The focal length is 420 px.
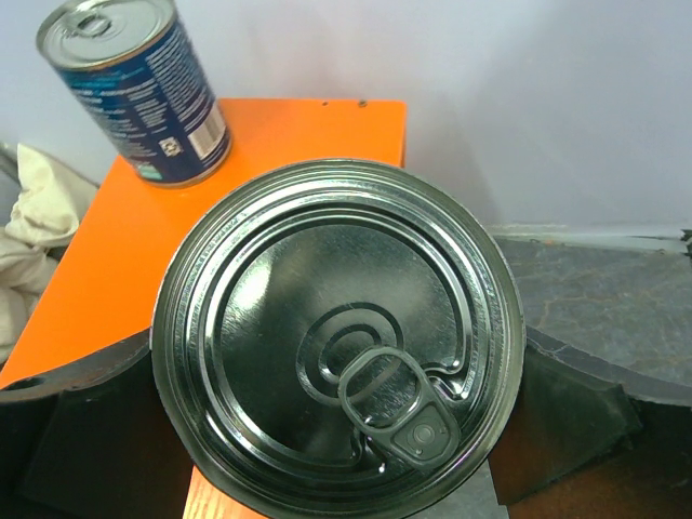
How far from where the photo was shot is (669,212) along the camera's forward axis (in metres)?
0.60

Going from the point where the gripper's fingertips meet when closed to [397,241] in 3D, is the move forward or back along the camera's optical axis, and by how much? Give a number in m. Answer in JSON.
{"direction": "back", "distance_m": 0.049}

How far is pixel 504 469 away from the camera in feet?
0.36

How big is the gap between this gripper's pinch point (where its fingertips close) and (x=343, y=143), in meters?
0.22

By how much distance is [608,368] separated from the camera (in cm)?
8.7

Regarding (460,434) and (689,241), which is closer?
(460,434)

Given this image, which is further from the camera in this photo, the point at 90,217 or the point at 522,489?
the point at 90,217

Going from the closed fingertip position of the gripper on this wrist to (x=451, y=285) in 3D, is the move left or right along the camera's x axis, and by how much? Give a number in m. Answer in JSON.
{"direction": "right", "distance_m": 0.026}

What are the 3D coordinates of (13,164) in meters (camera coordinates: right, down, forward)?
(-0.626, -0.181, 0.786)

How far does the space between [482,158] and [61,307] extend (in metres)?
0.48

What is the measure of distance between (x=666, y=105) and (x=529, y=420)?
51.1cm

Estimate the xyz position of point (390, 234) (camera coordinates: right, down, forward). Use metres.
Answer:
(0.011, -0.006, 0.100)

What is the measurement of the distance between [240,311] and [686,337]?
26.86 inches

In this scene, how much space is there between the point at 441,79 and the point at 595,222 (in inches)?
14.03

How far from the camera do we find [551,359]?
0.295ft

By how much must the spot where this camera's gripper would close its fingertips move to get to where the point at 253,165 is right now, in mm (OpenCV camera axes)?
(-71, -92, 184)

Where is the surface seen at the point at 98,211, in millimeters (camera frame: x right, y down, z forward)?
(-191, -38, 324)

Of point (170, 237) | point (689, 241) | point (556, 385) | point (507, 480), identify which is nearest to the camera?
point (556, 385)

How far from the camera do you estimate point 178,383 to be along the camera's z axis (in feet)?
0.30

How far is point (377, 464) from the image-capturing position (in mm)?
92

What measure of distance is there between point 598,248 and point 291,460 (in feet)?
2.26

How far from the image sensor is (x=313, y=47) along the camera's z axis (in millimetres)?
446

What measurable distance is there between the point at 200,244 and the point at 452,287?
5.8 centimetres

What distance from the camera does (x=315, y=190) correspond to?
0.10 m

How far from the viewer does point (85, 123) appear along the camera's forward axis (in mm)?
646

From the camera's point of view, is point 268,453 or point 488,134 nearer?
point 268,453

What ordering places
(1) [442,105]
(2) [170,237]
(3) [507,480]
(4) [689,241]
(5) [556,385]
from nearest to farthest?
(5) [556,385], (3) [507,480], (2) [170,237], (1) [442,105], (4) [689,241]
